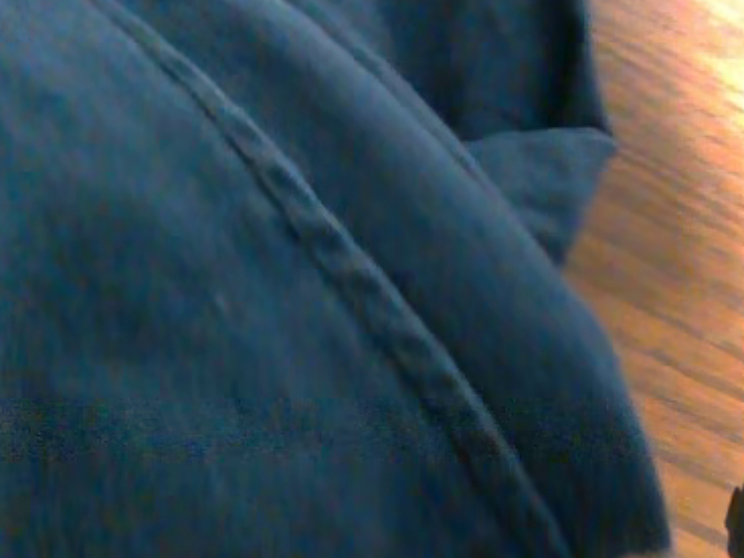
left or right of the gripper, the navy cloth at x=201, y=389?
Left

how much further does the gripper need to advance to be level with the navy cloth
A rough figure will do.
0.04 metres

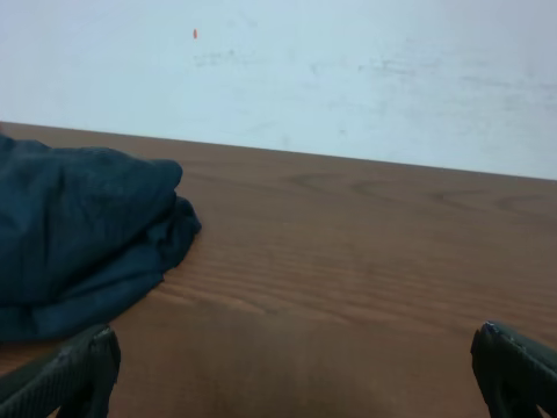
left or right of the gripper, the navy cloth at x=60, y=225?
Left

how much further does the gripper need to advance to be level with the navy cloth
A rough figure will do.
0.16 metres

